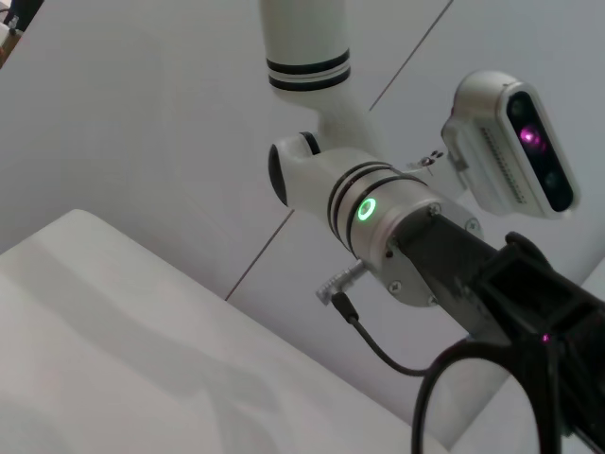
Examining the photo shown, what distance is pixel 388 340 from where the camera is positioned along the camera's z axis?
78.1cm

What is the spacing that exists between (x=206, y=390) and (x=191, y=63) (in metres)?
0.384

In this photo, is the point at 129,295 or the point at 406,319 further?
the point at 406,319

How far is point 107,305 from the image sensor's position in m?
0.538

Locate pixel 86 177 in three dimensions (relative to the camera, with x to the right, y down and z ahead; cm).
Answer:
(-27.1, -6.3, 70.2)

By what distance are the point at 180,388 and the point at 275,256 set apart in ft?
0.918

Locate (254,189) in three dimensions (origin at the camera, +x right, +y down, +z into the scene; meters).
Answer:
(-0.068, -0.049, 0.721)

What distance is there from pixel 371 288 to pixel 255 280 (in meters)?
0.155

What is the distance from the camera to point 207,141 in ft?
2.311

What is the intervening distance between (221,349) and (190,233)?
7.10 inches

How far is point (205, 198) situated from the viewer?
0.718 m

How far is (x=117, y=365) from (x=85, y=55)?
391 millimetres

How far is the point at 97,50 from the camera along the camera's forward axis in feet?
2.211

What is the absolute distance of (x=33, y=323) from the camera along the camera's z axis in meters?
0.445

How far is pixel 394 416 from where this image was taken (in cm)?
75.9

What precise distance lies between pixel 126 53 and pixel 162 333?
1.106 feet

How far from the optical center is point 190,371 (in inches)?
20.55

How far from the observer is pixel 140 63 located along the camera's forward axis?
680 millimetres

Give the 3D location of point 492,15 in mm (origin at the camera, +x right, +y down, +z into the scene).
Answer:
(222, -258, 699)
